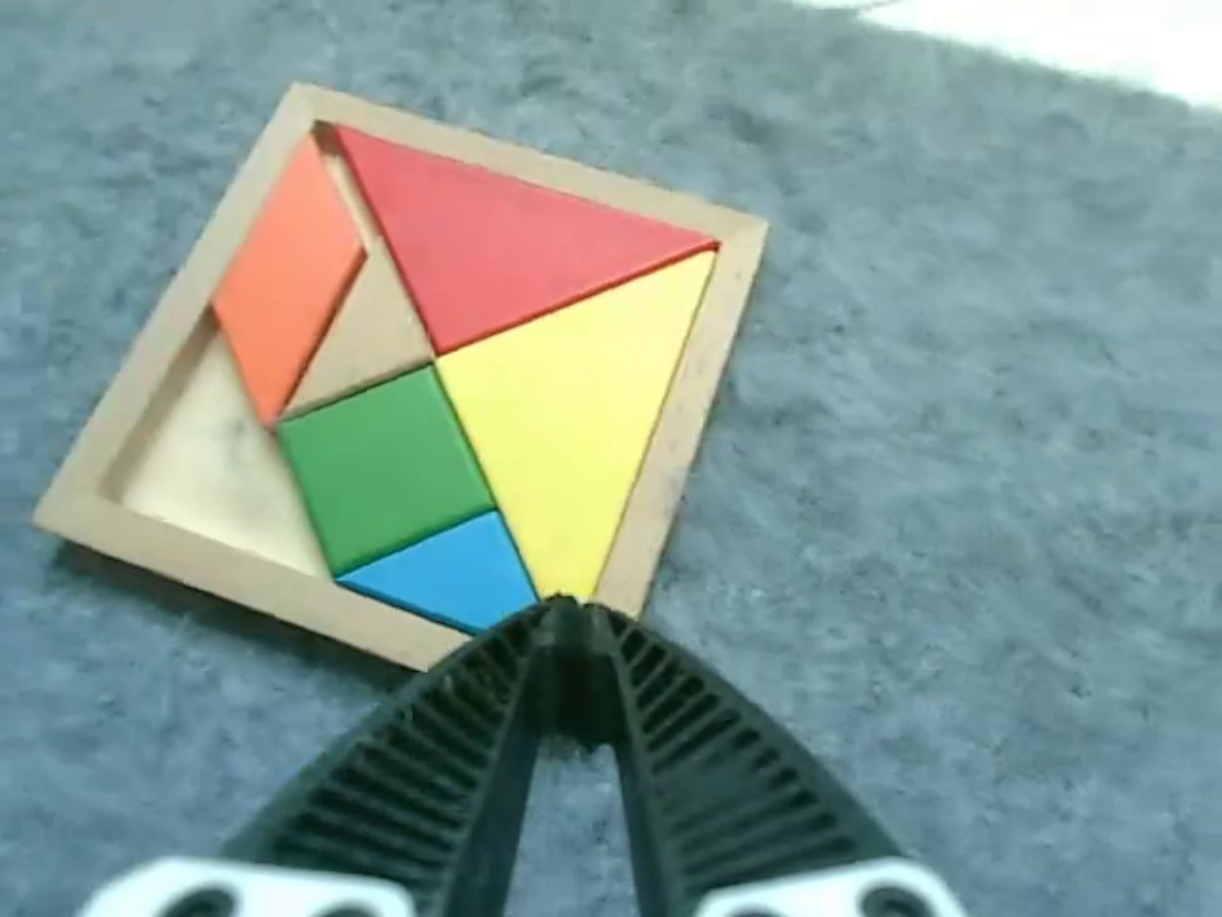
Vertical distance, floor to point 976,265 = 0mm.
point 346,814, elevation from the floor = 80mm.
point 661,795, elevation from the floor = 77mm.
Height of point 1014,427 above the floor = 0mm.
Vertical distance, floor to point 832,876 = 87mm.
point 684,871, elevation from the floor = 85mm.
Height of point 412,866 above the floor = 85mm.
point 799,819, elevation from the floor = 81mm.
